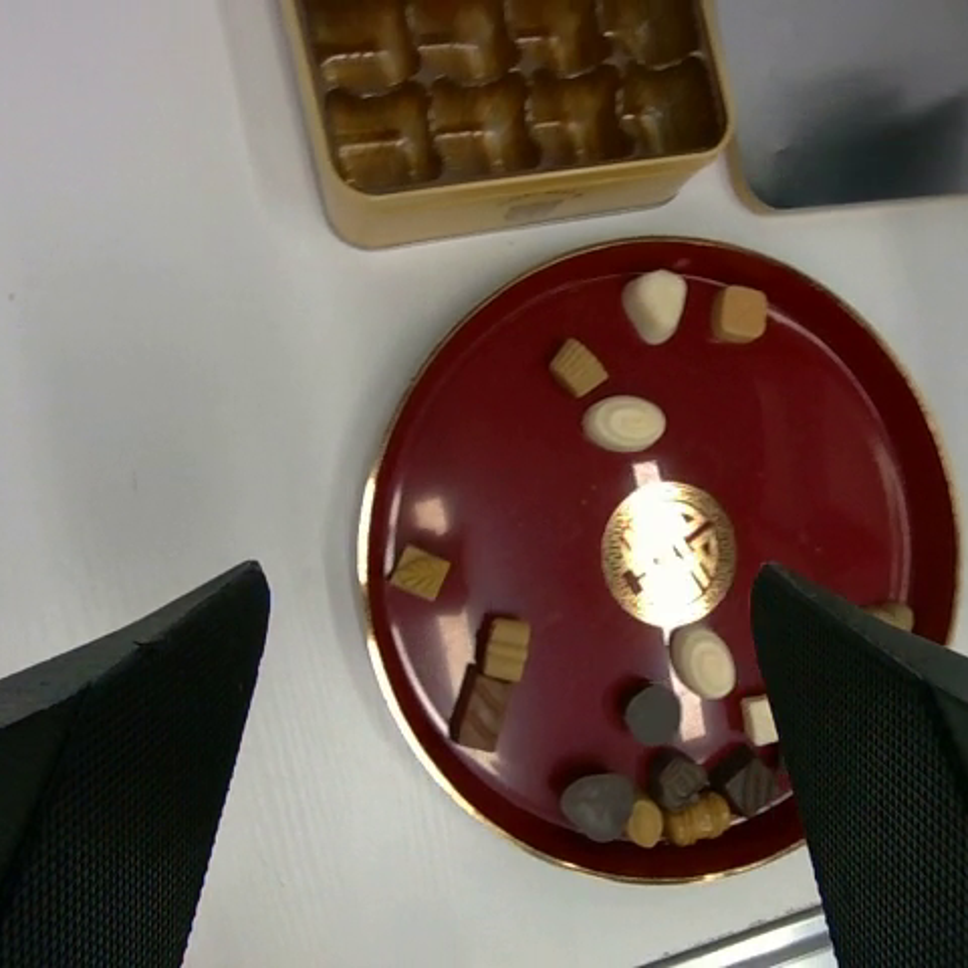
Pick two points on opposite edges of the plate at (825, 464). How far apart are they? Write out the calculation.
True size: about 29.9 cm
Opposite edges: (468, 808), (831, 294)
Size in the image = sqrt((831 - 468)^2 + (808 - 294)^2) = 629 px
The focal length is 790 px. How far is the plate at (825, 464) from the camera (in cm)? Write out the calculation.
Distance = focal length * true size / size in the image = 790 * 29.9 / 629 = 37.6 cm
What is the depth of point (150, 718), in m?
0.101
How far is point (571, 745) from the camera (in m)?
0.375
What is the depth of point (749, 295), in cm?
39.4
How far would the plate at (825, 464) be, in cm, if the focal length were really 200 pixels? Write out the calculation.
Distance = focal length * true size / size in the image = 200 * 29.9 / 629 = 9.5 cm
